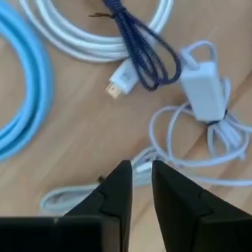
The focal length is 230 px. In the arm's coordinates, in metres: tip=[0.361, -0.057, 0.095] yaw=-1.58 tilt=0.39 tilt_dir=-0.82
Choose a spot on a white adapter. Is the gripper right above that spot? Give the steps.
White adapter: at (201, 80)
Where the gripper would land: (100, 141)
Offset right in the image ≈ 0.067 m
Offset up in the image ≈ 0.050 m
Image right, in the arm's axes = (cos(yaw), sin(yaw)) = (cos(-1.58), sin(-1.58)) = (-0.009, -1.000)
Image up, in the arm's axes = (-sin(yaw), cos(yaw)) = (1.000, -0.009)
Move = offset right × image right + offset up × image up = 0.067 × (-0.009, -1.000) + 0.050 × (1.000, -0.009) = (0.049, -0.067) m
Target = tip + move = (0.361, -0.057) + (0.049, -0.067) = (0.410, -0.124) m
Distance to move = √(0.049² + (-0.067)²) = 0.083 m
Lined up (within 0.02 m)? 0.083 ≥ 0.02, so no
